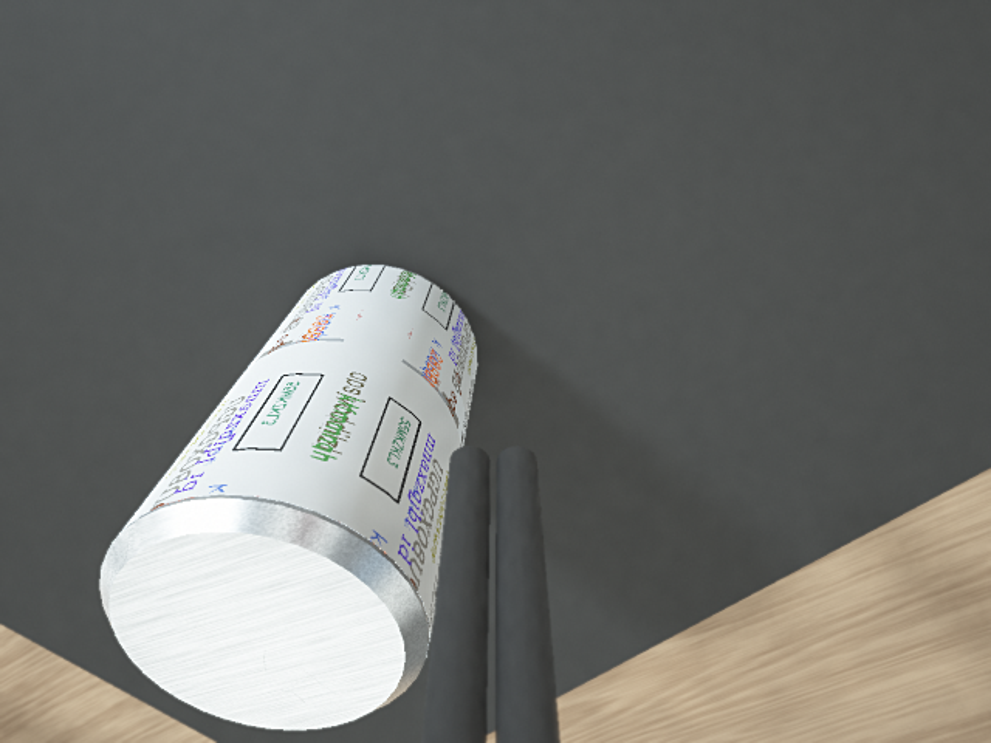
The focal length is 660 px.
The left-right offset of the can with respect to the end effector is 0.033 meters left.
The surface at column 307, row 226 lies roughly 0.139 meters from the fingertips.
Horizontally, the surface at column 951, row 638 is offset from the gripper to the right.
Seen from the wrist camera, the surface at column 296, row 71 is offset from the fingertips by 0.057 meters left.
Measured along the approach axis, the fingertips are short of the surface at column 951, row 638 by 0.112 meters.
